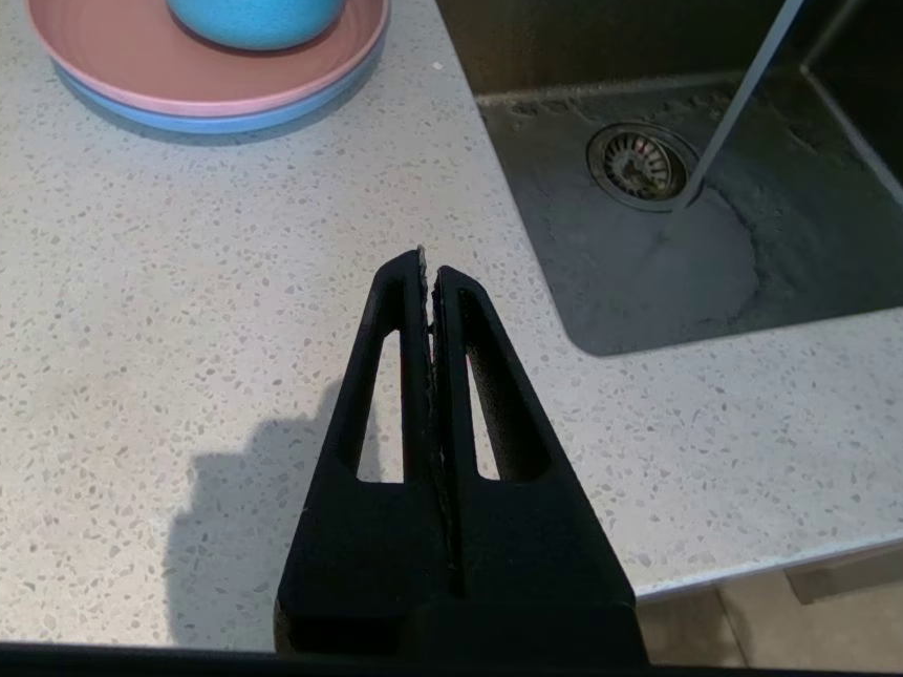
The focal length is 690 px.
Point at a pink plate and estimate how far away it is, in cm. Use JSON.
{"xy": [114, 38], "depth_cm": 35.9}
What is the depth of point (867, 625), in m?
0.946
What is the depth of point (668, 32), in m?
0.664
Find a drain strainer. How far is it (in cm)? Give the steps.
Pixel: (641, 159)
Endpoints: (592, 140), (685, 186)
Size in the image = √((685 − 592)² + (186 − 140)²) = 104 px
Actual size ≈ 9.6 cm
Depth = focal length × actual size ÷ size in the image = 690 × 9.6 ÷ 104 = 63.7 cm
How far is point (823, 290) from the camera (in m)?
0.584
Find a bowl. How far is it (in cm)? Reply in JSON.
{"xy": [231, 6], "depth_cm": 33.8}
